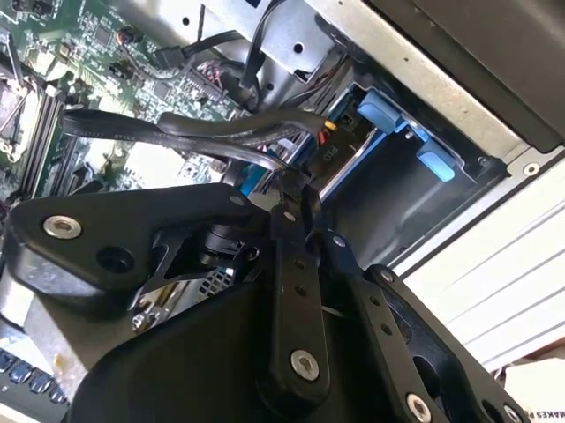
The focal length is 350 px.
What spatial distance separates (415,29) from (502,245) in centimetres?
28.8

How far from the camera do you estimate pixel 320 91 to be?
19.3cm

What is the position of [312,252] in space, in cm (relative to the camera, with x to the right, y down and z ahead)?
(1.1, 1.4, 12.0)

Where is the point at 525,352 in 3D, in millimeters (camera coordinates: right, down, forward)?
(277, 162, 391)

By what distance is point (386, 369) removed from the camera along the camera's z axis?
0.226ft

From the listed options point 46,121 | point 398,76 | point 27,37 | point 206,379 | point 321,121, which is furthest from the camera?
point 46,121

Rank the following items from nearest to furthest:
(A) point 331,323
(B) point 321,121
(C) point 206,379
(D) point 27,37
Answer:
(C) point 206,379, (A) point 331,323, (B) point 321,121, (D) point 27,37

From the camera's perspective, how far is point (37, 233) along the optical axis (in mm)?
65

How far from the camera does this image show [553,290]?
0.342 m

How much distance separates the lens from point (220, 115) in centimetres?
29.0

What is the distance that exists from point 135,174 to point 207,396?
30.3 centimetres

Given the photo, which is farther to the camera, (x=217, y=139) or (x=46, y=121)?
(x=46, y=121)

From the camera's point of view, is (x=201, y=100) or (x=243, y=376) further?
(x=201, y=100)

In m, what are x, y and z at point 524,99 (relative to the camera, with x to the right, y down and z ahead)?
(0.080, -0.037, 0.113)

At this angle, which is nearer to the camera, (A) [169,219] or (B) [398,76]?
(A) [169,219]

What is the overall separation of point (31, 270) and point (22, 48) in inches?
12.69

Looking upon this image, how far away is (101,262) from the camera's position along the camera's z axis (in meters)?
0.069

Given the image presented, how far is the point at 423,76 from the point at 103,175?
1.032ft

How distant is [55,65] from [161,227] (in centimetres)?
29.4

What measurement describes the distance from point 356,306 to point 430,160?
0.261 feet

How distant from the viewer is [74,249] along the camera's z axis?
0.066 metres

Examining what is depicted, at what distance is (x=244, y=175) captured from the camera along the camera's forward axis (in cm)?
20.3

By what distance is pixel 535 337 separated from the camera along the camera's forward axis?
1.242ft
